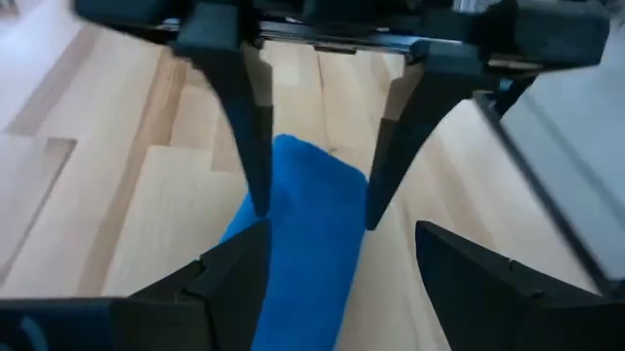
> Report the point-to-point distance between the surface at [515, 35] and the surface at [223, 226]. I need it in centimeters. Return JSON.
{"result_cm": 17.0}
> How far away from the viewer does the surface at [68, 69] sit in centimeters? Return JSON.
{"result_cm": 24.8}
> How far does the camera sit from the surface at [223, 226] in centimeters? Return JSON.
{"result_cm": 19.3}
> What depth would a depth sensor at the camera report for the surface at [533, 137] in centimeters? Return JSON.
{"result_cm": 182.7}
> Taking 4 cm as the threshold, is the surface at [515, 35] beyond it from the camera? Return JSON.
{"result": true}
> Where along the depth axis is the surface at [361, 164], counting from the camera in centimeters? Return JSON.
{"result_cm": 25.4}
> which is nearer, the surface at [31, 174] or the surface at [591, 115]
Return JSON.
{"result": "surface at [31, 174]"}
